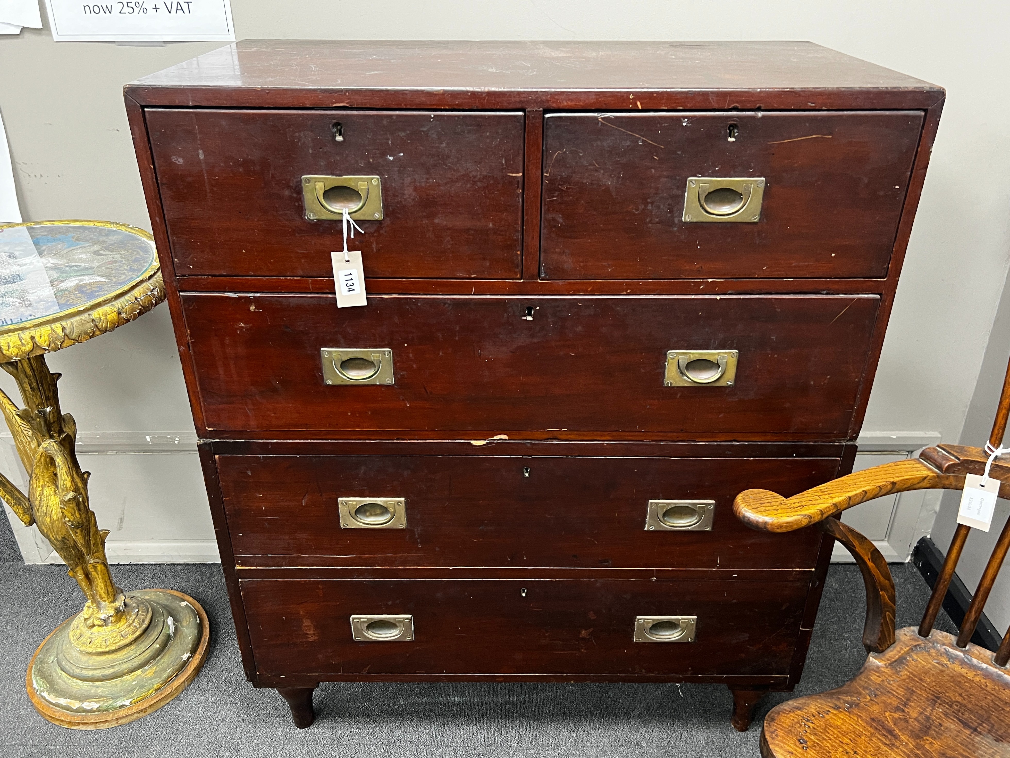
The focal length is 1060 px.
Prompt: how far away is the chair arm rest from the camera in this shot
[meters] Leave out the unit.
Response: 1.20

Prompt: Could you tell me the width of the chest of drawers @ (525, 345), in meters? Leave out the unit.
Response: 0.86

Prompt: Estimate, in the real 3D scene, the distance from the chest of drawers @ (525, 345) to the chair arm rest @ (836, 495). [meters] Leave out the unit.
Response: 0.40

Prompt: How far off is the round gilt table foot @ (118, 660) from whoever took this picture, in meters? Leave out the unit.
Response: 1.71

